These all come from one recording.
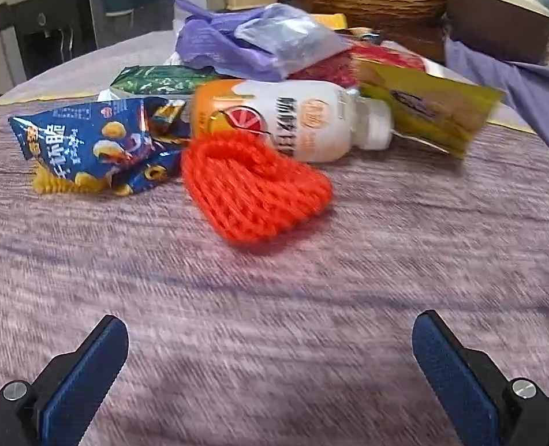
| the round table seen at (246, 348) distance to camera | 16 centimetres |
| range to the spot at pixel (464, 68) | 57 centimetres |
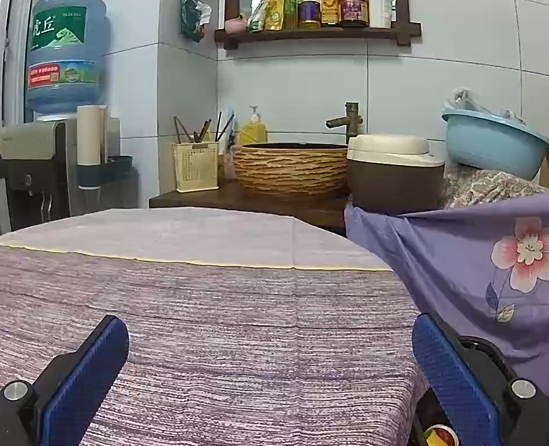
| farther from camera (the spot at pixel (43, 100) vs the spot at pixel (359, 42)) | The spot at pixel (359, 42) |
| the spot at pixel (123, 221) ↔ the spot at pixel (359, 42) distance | 100 centimetres |
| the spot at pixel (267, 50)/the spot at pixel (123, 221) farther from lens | The spot at pixel (267, 50) |
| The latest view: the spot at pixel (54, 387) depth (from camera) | 7 centimetres |
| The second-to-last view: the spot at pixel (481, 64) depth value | 55 centimetres |
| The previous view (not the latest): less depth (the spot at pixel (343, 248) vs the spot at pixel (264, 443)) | The spot at pixel (264, 443) |
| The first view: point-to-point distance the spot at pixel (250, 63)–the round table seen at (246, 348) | 18 centimetres |
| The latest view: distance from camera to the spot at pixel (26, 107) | 99 centimetres |
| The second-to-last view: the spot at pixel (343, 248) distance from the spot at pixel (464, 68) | 58 centimetres |
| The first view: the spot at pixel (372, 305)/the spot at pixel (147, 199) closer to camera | The spot at pixel (372, 305) |
